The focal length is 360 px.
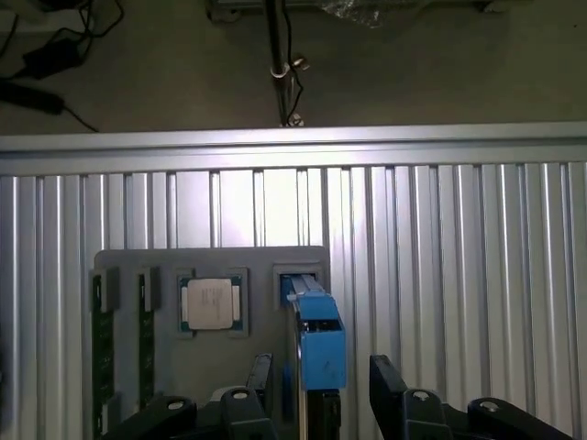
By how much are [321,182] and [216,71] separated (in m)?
1.00

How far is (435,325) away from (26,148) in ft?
1.32

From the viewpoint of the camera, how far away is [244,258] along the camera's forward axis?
12.37 inches

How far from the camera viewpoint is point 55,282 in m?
0.32

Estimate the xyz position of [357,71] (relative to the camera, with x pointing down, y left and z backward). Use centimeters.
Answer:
(-49.1, -20.6, -115.0)

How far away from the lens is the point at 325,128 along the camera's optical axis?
328 millimetres

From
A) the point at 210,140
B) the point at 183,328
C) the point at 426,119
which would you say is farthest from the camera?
the point at 426,119

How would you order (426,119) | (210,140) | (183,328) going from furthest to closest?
(426,119)
(210,140)
(183,328)

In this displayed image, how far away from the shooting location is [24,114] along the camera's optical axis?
116.2cm

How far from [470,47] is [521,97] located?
0.23 metres

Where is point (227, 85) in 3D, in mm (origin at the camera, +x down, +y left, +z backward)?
(-450, 213, -1166)

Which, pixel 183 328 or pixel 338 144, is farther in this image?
pixel 338 144

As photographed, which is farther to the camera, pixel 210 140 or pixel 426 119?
pixel 426 119

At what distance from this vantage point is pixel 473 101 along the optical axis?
45.42 inches

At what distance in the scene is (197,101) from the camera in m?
1.16

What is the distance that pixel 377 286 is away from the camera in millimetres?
320

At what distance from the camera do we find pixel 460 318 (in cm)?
32.1

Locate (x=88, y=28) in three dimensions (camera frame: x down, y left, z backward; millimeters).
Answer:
(-633, 661, -1154)

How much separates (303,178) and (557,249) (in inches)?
9.44

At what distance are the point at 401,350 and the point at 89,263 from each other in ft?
0.94

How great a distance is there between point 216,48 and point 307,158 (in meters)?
1.03

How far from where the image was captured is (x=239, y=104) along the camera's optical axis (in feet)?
3.81

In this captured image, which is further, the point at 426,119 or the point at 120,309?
the point at 426,119
